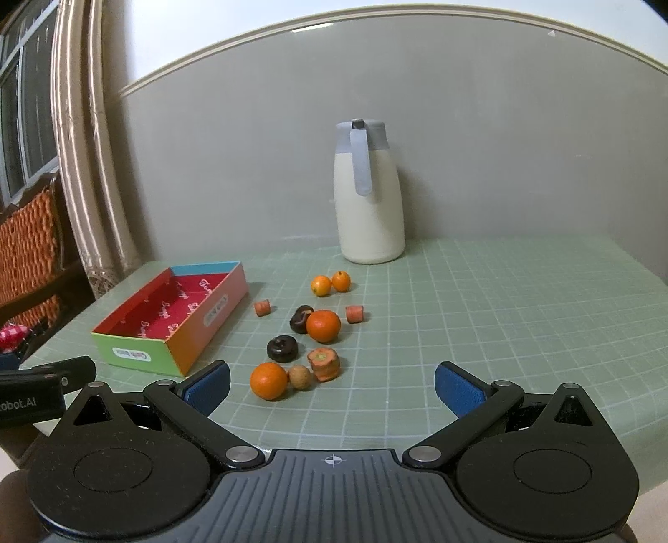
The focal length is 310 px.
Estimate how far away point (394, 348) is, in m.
0.357
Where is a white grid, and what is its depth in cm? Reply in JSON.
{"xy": [480, 318], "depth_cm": 38.1}
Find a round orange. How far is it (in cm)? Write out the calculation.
Location: (322, 326)
Edges: (306, 327), (340, 327)
Size in pixels = 340 − 306 = 34 px
True size ≈ 4.2 cm
Depth = focal length × true size / size in pixels = 310 × 4.2 / 34 = 38.3 cm
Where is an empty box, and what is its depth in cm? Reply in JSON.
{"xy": [138, 355], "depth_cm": 34.4}
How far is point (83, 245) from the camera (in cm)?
70.8
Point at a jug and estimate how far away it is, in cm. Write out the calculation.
Location: (370, 209)
Edges: (333, 195), (400, 188)
Size in pixels = √((400 − 333)² + (195 − 188)²) = 67 px
True size ≈ 12.2 cm
Depth = focal length × true size / size in pixels = 310 × 12.2 / 67 = 56.4 cm
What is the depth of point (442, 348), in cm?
34.3
